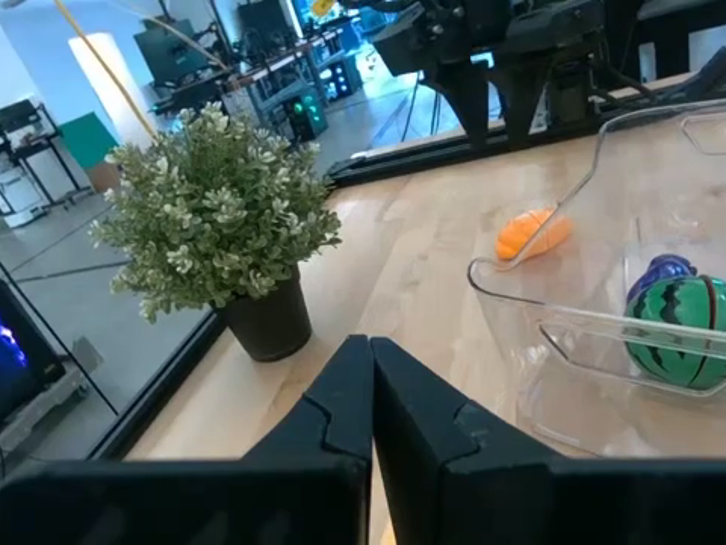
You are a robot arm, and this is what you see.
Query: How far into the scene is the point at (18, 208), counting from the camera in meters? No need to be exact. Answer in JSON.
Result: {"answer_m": 4.8}
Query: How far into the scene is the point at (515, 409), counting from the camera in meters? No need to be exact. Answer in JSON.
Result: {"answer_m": 0.3}
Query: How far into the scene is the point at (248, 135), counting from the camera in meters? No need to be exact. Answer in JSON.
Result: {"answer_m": 0.4}
